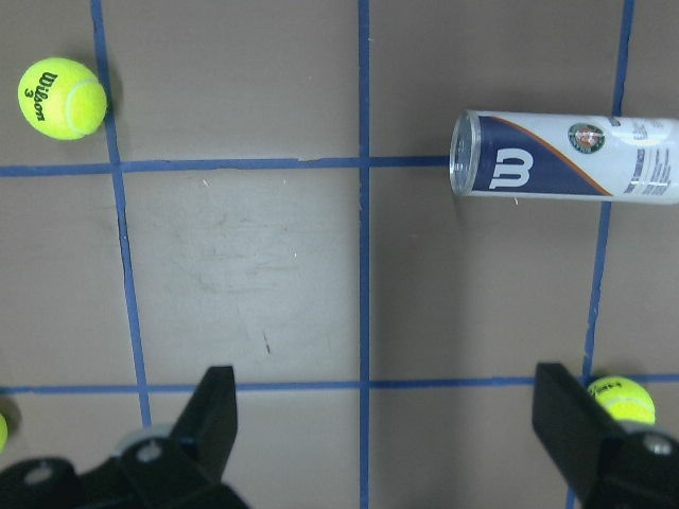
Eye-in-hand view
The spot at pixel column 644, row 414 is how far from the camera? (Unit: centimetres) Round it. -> It's roughly 48 centimetres from the lens.
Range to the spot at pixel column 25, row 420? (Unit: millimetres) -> The depth is 542 millimetres.
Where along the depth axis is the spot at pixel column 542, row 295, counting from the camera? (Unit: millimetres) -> 513 millimetres from the camera.
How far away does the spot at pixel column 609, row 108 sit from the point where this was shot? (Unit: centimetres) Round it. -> 47 centimetres from the camera.
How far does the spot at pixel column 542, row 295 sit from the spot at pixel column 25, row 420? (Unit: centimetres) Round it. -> It comes to 57 centimetres.
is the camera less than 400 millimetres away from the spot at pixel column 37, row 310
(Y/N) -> N.
